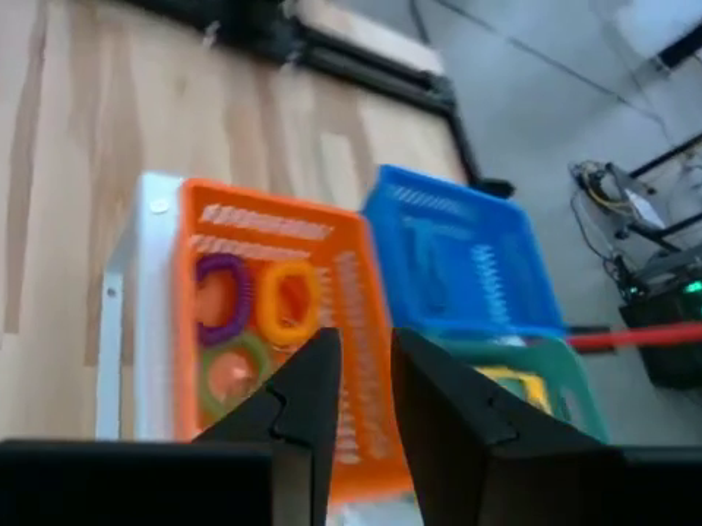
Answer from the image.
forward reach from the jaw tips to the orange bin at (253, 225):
6 inches
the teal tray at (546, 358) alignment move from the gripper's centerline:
right 6 inches, then down 5 inches
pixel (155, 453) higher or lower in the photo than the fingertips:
lower
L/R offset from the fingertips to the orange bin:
left 2 inches
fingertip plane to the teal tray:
8 inches
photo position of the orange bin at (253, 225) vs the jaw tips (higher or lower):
higher
